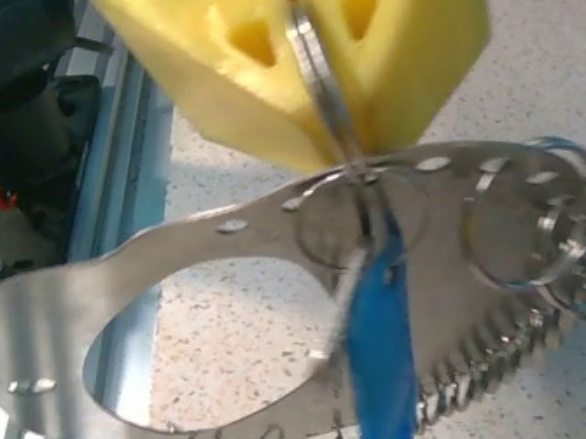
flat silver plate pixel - (79,331)
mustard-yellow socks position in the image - Mustard-yellow socks not found
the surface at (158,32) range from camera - 8.6 centimeters
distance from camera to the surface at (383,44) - 7.9 centimeters
